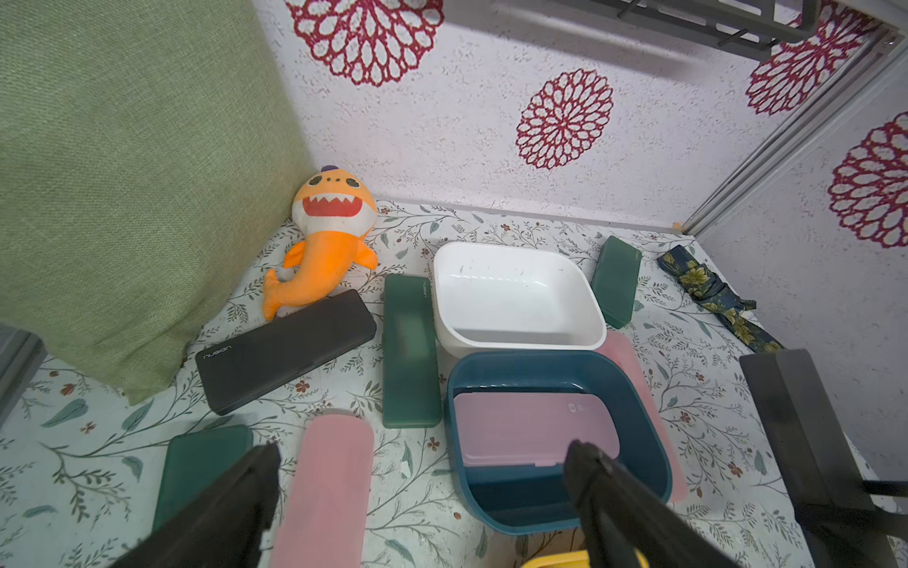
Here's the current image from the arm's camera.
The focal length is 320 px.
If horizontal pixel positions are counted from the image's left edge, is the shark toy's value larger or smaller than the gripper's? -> smaller
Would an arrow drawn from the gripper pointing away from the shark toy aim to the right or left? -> right
